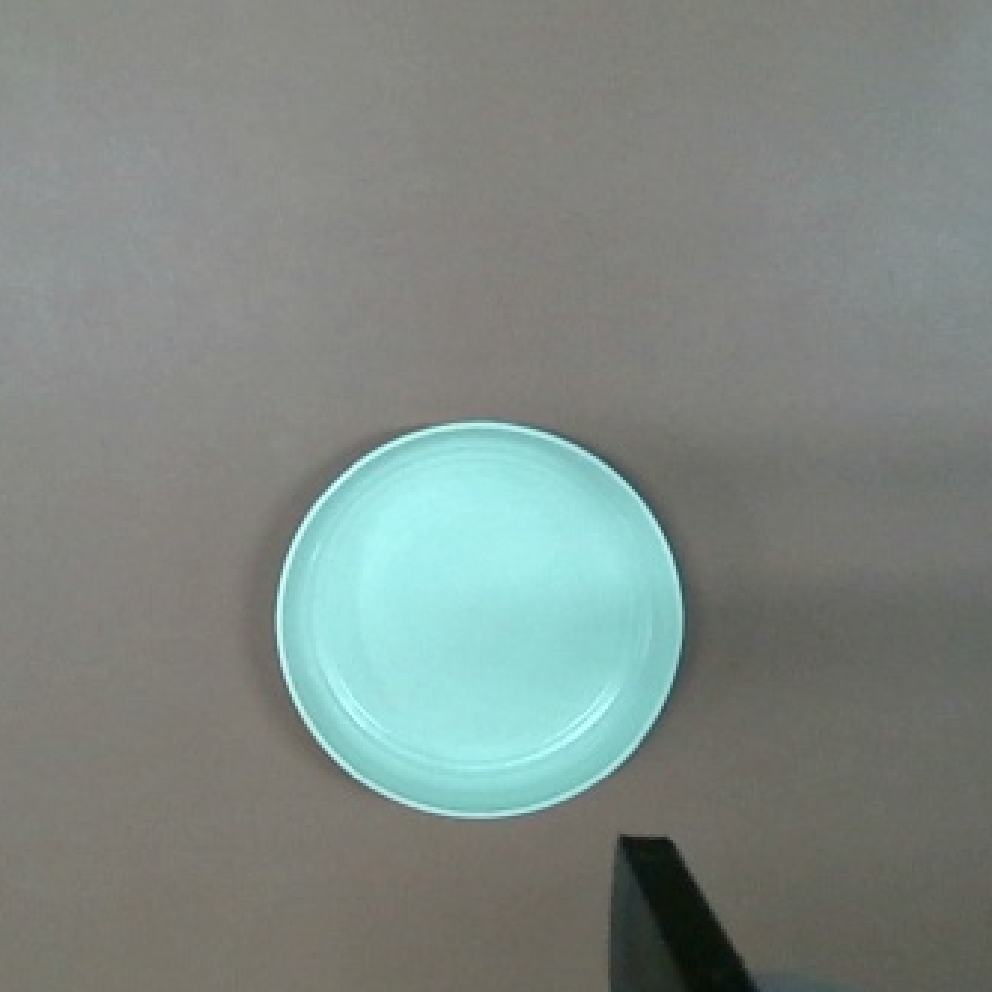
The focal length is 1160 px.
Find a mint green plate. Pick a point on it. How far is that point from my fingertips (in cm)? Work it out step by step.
Where the fingertips would meet: at (276, 893), depth ≈ 16.4 cm
Mint green plate: at (481, 594), depth ≈ 58.7 cm
Forward = object depth - fingertip depth = 58.7 - 16.4 = 42.3 cm
Right of the fingertips ≈ 7.7 cm
Down from the fingertips ≈ 0.8 cm
Total distance = √(forward² + right² + down²) = √(42.3² + 7.7² + 0.8²) = 43.0 cm
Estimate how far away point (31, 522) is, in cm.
59.3
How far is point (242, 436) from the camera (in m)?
0.586
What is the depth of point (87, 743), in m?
0.604
